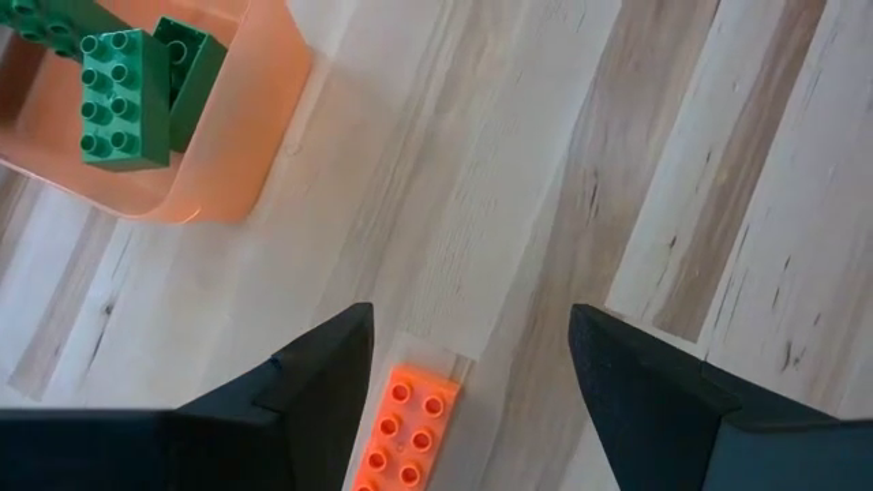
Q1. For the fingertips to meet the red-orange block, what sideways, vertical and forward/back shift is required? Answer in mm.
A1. Left by 27 millimeters, down by 91 millimeters and forward by 65 millimeters

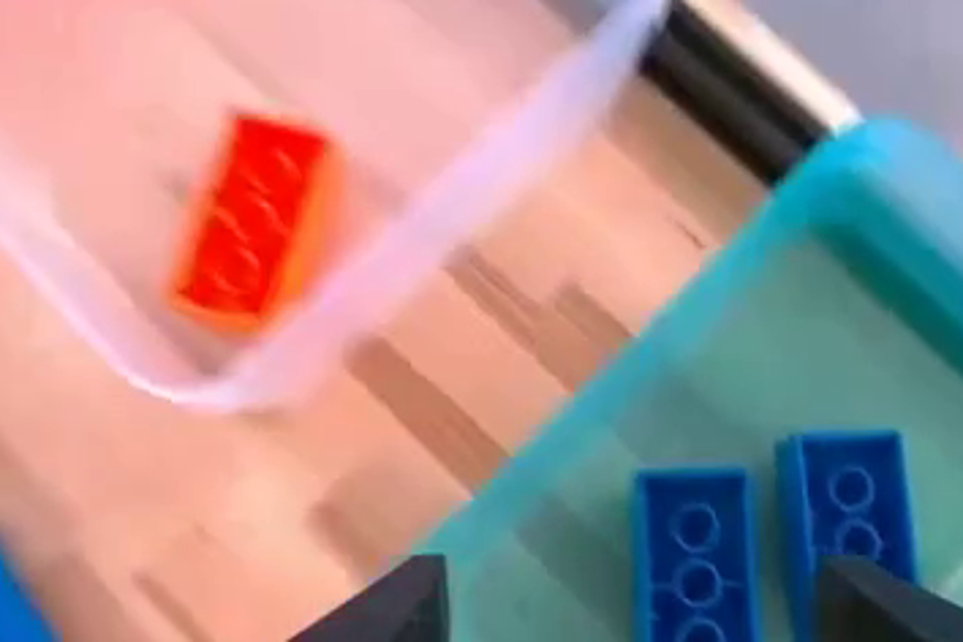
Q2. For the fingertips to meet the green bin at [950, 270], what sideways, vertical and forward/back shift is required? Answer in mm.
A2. Right by 104 millimeters, up by 11 millimeters and forward by 162 millimeters

